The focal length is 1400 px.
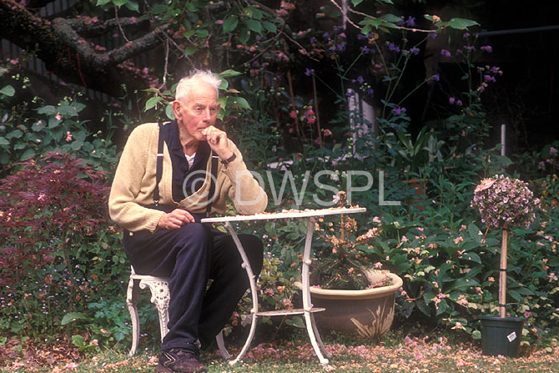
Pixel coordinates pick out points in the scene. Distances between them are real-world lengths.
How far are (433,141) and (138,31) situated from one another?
423 cm

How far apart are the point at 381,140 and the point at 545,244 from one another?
2.96 m

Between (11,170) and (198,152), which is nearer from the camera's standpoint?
(198,152)

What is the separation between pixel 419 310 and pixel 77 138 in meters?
2.78

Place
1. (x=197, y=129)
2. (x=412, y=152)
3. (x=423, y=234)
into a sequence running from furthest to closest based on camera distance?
1. (x=412, y=152)
2. (x=423, y=234)
3. (x=197, y=129)

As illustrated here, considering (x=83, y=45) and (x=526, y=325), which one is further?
(x=83, y=45)

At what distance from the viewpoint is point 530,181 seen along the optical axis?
13.3m

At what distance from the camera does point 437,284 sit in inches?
344

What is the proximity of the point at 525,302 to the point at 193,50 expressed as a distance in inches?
106

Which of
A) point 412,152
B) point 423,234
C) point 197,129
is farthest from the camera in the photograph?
point 412,152

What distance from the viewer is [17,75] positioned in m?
10.8

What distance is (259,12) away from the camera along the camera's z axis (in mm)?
9165

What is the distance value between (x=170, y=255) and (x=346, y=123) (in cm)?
565

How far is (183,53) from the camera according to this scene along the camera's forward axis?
10.7m

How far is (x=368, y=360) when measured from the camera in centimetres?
777

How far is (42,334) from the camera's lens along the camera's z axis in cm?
843

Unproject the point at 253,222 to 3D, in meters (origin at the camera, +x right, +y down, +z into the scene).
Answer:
(-0.18, 0.24, 9.50)

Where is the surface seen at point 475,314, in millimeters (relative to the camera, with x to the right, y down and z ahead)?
(1222, 794, 8714)

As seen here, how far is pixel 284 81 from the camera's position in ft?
47.0

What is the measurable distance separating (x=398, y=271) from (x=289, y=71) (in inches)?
183

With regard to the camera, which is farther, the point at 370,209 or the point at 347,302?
the point at 370,209

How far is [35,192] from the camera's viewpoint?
818 centimetres

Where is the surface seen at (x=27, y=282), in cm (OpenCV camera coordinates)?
(-156, 59, 867)
